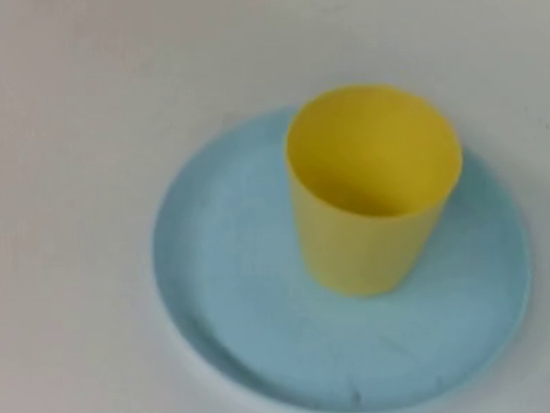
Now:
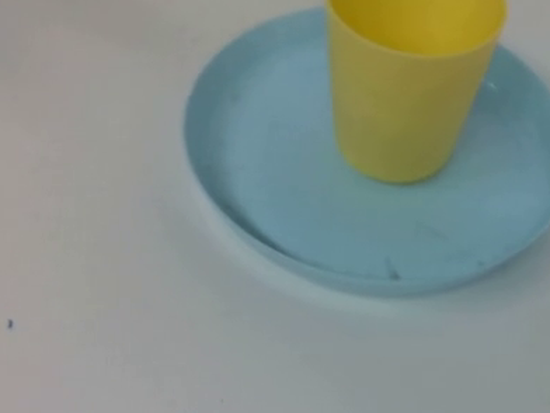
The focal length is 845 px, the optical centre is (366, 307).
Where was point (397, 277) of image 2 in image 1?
[361, 398]
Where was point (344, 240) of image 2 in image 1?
[311, 360]
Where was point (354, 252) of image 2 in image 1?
[320, 372]
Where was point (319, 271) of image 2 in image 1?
[286, 402]
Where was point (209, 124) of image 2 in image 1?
[179, 236]
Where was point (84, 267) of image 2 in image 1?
[62, 399]
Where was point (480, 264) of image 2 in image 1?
[440, 382]
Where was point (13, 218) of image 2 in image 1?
out of view
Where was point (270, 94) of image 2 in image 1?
[238, 200]
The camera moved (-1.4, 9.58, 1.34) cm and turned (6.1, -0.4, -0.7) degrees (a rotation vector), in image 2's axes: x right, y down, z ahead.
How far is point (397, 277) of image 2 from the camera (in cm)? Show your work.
Same point in image 1: (361, 398)
Lens distortion: small
Corrected for the turn = (361, 398) rotated by (-6.1, 0.4, 0.7) degrees = (365, 490)
Shift in y = 490 - 277 = 213 px
Pixels from centre = 490 - 307 = 183 px
Depth = (focal length * move down - pixels from centre * move ahead) / shift = (845 * 9.58 - 183 * 1.34) / 213 = (8095.1 - 245.22) / 213 = 7849.88 / 213 = 36.9 cm
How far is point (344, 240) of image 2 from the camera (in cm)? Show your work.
Same point in image 1: (311, 360)
Lens distortion: small
Corrected for the turn = (311, 360) rotated by (-6.1, 0.4, 0.7) degrees = (315, 451)
Shift in y = 451 - 240 = 211 px
Pixels from centre = 451 - 307 = 144 px
Depth = (focal length * move down - pixels from centre * move ahead) / shift = (845 * 9.58 - 144 * 1.34) / 211 = (8095.1 - 192.96) / 211 = 7902.14 / 211 = 37.5 cm
